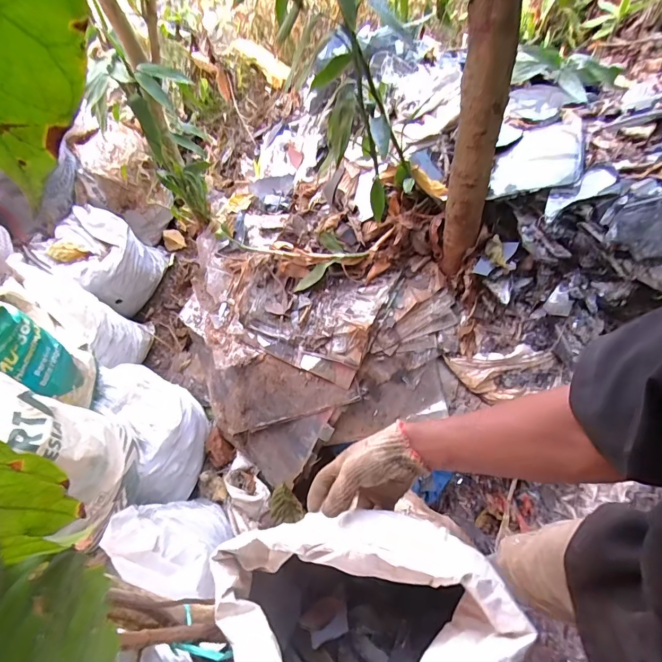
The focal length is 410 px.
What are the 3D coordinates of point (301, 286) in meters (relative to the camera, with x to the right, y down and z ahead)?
(-0.082, -0.121, 1.125)

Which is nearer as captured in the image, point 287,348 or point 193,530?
point 193,530

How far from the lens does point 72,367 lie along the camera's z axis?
0.944m

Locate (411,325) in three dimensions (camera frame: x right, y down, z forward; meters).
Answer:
(0.203, -0.013, 1.037)

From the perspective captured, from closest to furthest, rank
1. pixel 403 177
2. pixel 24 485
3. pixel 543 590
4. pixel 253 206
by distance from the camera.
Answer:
pixel 24 485, pixel 543 590, pixel 403 177, pixel 253 206

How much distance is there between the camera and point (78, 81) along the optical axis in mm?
131

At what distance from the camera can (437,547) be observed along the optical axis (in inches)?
17.85

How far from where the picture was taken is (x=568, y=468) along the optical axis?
385mm

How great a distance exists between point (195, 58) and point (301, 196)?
0.616 metres

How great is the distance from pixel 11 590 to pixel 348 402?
0.857m

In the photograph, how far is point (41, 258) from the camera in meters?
1.196

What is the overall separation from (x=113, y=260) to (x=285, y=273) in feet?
1.844

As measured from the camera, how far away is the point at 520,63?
3.651 feet

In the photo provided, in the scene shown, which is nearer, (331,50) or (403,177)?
(403,177)

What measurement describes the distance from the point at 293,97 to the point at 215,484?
4.143 feet

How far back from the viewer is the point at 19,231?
120.3 cm

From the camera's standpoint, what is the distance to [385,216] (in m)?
1.050

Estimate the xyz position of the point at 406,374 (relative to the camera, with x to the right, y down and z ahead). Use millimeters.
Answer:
(191, 111, 1045)

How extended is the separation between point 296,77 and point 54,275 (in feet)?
3.385

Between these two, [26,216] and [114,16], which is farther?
[26,216]

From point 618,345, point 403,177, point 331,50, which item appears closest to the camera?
point 618,345

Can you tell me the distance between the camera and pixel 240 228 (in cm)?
125.2

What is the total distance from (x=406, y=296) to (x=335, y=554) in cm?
70.4
